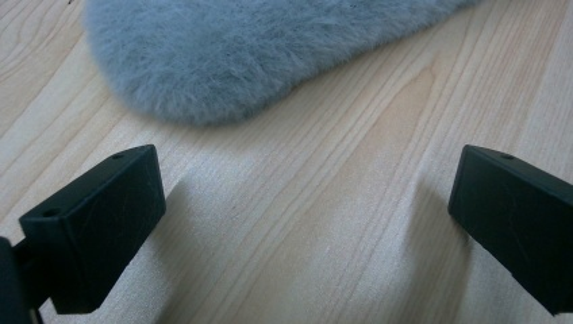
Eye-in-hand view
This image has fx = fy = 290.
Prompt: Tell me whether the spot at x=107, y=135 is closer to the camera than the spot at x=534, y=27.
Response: yes

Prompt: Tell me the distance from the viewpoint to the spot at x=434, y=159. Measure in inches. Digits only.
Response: 4.0

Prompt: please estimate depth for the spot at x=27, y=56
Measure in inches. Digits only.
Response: 4.7

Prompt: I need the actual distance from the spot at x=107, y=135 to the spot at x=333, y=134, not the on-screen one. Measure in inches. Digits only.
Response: 3.2

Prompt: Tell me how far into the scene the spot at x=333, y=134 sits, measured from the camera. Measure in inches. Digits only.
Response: 4.2

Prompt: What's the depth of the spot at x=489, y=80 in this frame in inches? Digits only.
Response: 4.6

